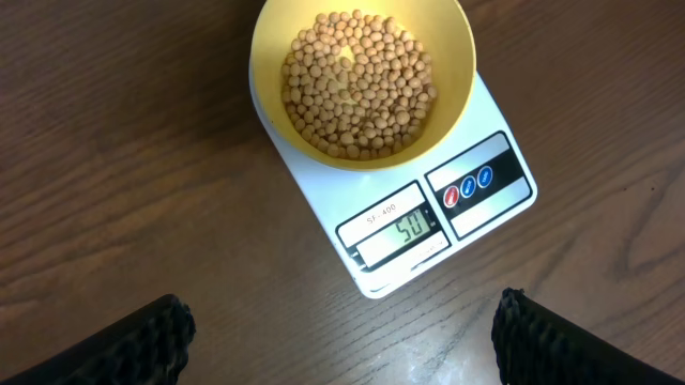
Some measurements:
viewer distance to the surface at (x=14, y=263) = 10 in.
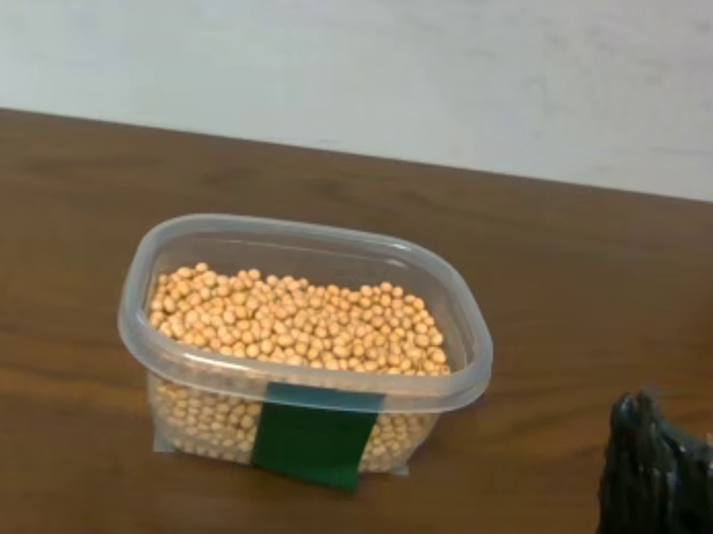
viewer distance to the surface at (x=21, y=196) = 17 in.
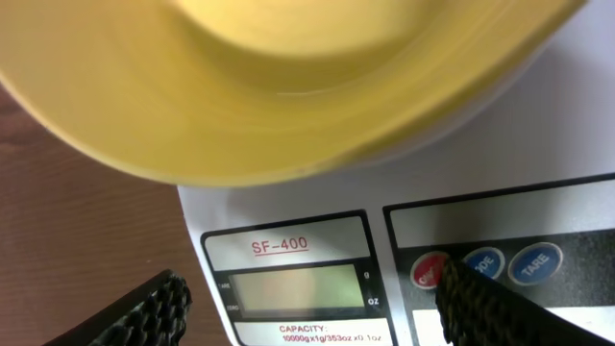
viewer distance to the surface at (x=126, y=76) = 3 in.
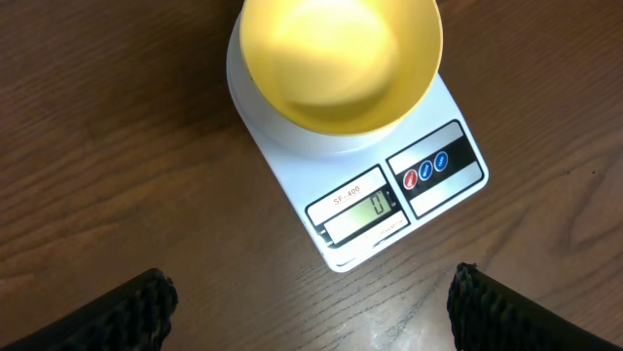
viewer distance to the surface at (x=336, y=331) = 10 in.
